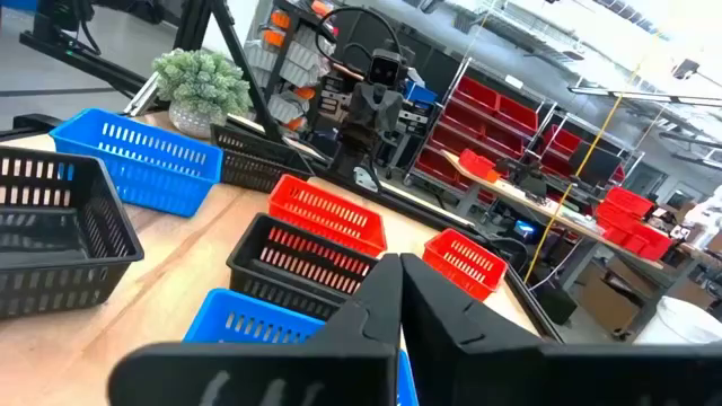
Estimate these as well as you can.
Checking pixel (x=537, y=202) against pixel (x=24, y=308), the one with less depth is pixel (x=24, y=308).
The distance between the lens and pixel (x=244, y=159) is 0.518 m.
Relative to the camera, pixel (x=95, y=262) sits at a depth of 0.233 m.
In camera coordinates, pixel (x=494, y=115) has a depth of 4.418 m.
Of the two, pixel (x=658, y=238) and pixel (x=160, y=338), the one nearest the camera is pixel (x=160, y=338).
